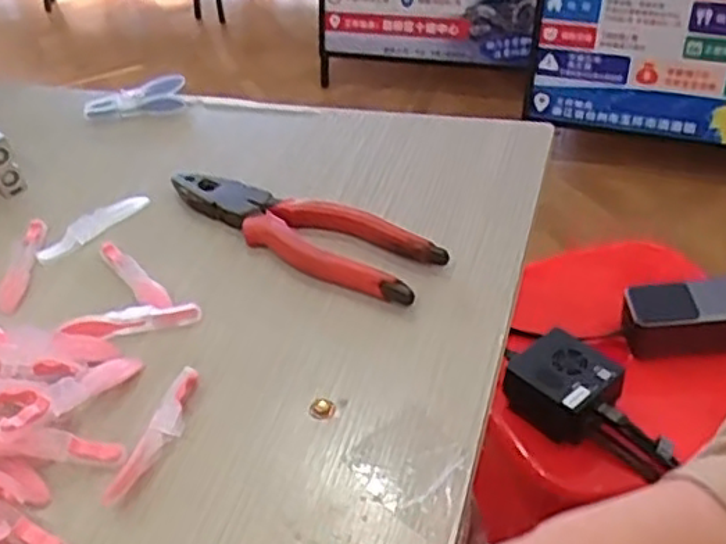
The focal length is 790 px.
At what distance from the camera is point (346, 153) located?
530mm

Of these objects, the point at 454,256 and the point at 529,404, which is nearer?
the point at 454,256

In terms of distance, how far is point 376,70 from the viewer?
2108mm

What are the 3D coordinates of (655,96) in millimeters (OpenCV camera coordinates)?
(598, -359, 1627)

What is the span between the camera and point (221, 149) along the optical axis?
571mm

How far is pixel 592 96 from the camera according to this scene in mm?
1678

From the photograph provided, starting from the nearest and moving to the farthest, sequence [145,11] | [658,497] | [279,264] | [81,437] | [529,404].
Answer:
1. [658,497]
2. [81,437]
3. [279,264]
4. [529,404]
5. [145,11]

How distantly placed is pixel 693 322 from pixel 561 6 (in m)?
1.113

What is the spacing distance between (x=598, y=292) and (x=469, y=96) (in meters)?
1.303

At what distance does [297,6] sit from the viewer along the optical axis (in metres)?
2.508

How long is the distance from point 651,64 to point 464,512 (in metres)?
1.502

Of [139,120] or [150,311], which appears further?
[139,120]

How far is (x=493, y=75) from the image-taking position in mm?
1989

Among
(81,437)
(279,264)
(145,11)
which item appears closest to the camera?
(81,437)

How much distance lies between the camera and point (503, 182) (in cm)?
48.6

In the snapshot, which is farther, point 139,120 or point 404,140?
point 139,120

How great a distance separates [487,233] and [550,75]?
4.479 ft

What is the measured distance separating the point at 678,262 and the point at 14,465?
2.288 ft

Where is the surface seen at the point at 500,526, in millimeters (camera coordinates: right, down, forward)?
(119, 221, 687)

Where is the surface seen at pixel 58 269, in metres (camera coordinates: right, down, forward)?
(-0.183, -0.001, 0.471)

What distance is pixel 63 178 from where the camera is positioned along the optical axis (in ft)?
1.823

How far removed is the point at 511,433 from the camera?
2.285ft

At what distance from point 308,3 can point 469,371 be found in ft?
7.625
